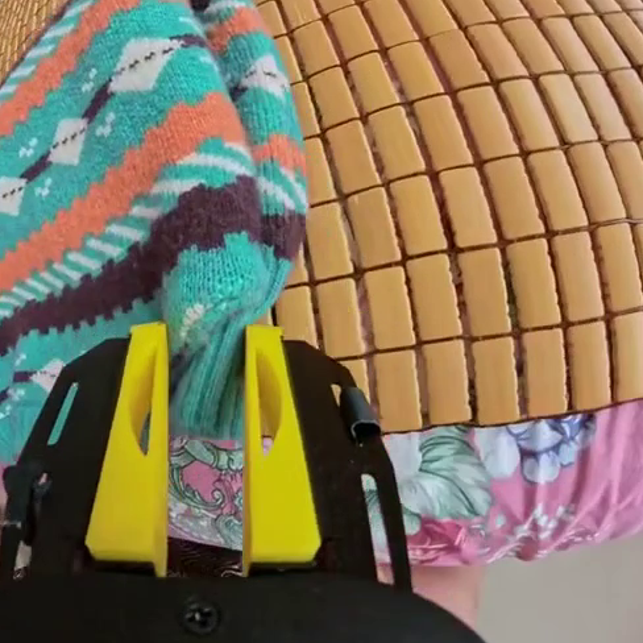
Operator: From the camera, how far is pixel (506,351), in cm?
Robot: Around 16.3 cm.
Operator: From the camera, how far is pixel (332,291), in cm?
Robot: Around 18.4 cm.
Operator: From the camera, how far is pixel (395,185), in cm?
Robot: Around 17.6 cm.
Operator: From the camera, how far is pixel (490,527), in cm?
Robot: Around 16.9 cm.
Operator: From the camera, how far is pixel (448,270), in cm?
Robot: Around 16.9 cm.
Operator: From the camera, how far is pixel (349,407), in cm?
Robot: Around 9.0 cm.
